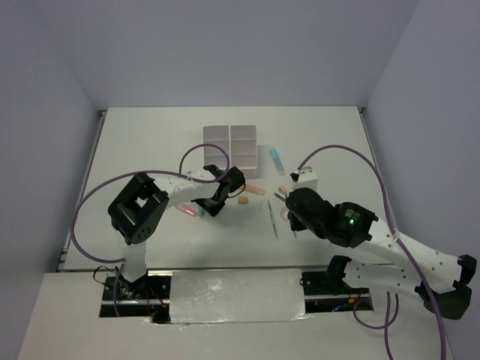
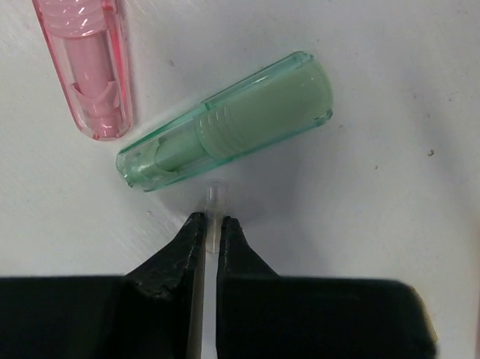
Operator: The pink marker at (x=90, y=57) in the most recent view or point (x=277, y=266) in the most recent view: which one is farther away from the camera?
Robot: point (x=277, y=266) in the most recent view
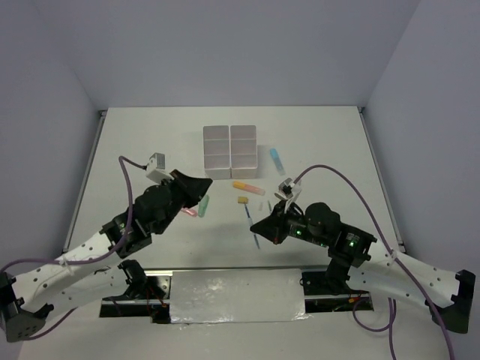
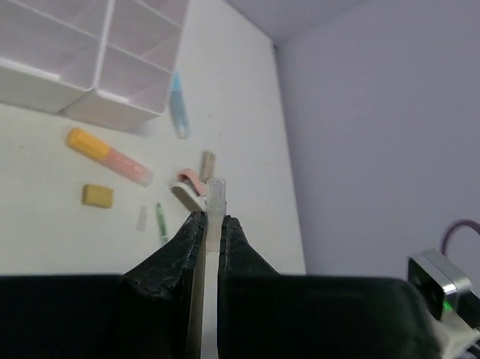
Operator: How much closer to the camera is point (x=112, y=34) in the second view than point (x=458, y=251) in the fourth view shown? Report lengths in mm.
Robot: 533 mm
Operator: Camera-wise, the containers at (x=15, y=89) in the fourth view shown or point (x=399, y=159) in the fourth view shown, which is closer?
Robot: the containers at (x=15, y=89) in the fourth view shown
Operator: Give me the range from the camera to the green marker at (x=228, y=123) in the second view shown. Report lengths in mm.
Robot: 120 mm
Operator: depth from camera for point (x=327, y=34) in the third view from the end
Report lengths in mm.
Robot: 120 mm
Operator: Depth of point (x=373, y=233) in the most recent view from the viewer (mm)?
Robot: 730 mm
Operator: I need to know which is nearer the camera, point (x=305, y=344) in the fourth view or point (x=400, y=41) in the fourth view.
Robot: point (x=305, y=344) in the fourth view
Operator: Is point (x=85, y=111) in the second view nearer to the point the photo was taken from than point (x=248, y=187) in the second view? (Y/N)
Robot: Y
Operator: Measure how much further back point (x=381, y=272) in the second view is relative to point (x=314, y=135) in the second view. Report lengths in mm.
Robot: 32 mm
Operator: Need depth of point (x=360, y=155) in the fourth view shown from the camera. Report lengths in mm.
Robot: 763 mm
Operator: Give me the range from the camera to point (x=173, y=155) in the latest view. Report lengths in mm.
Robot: 516 mm
